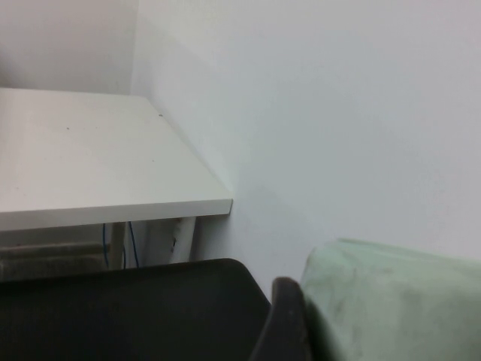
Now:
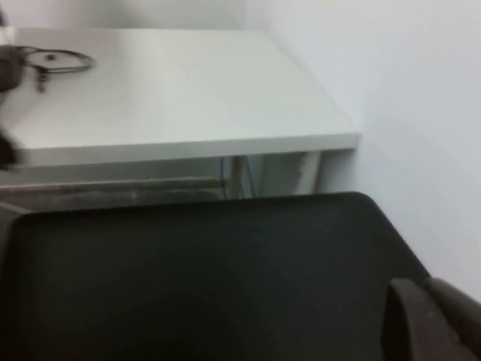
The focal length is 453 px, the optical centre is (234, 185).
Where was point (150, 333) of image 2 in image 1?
out of view
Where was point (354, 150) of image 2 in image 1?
[228, 215]
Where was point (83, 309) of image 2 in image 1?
out of view
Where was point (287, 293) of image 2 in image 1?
out of view
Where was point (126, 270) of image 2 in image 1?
out of view
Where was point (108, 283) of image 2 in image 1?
out of view
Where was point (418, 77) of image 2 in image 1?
[277, 147]
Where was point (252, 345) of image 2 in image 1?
out of view
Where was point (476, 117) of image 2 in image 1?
[326, 187]
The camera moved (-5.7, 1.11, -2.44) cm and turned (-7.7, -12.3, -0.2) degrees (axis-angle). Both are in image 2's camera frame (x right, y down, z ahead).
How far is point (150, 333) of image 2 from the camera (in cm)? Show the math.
In image 1: out of view, so can't triangulate
Depth ≈ 56.2 cm
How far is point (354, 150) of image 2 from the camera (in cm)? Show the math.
In image 1: (228, 215)
Lens distortion: small
Without the rotation = (228, 215) rotated by (7.7, 12.3, 0.2) degrees = (327, 154)
Shift in x = 327 − 354 = -27 px
Pixels from centre = 327 − 234 = 93 px
Depth = (focal length × move right − pixels from centre × move ahead) / shift = (453 × (-5.7) − 93 × (-2.44)) / (-27) = (-2582.1 − (-226.92)) / (-27) = -2355.18 / (-27) = 87.2 cm
